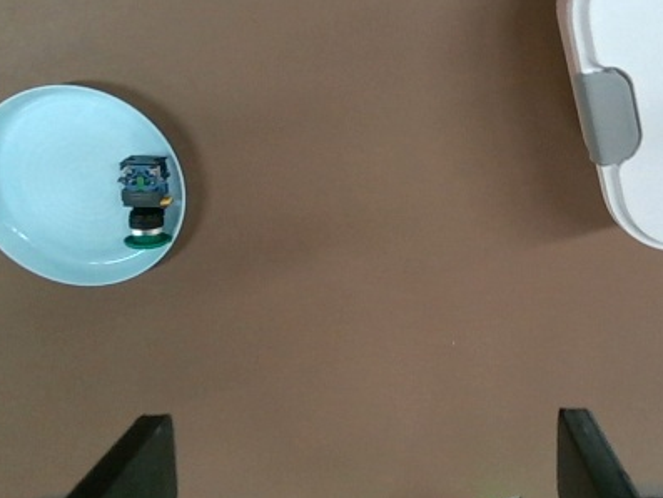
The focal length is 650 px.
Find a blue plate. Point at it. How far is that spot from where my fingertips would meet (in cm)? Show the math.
Where the fingertips would meet: pixel (370, 422), depth ≈ 16.4 cm
Blue plate: pixel (47, 152), depth ≈ 57.0 cm
Ahead = object depth − fingertip depth = 57.0 − 16.4 = 40.6 cm
Right of the fingertips ≈ -31.2 cm
Down from the fingertips ≈ -8.4 cm
Straight-line distance = √(ahead² + right² + down²) = √(40.6² + (-31.2)² + (-8.4)²) = 51.9 cm
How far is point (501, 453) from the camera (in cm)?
69.6
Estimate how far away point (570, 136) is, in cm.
59.5
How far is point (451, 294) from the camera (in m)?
0.636
